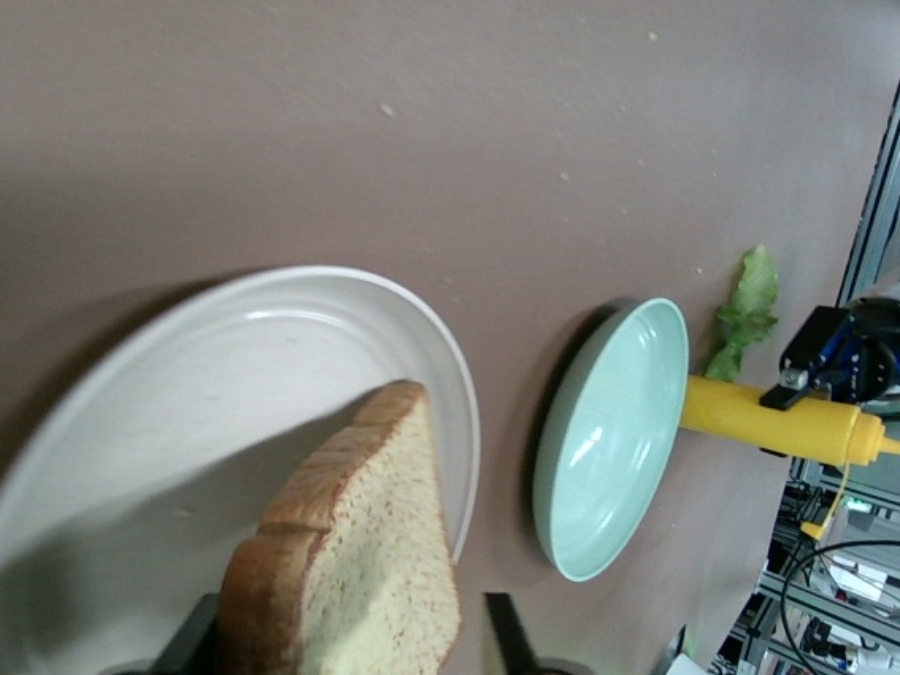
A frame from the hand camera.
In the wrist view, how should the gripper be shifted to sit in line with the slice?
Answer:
left: 0.5 centimeters and up: 0.9 centimeters
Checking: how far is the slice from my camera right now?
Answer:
about 15.7 centimeters
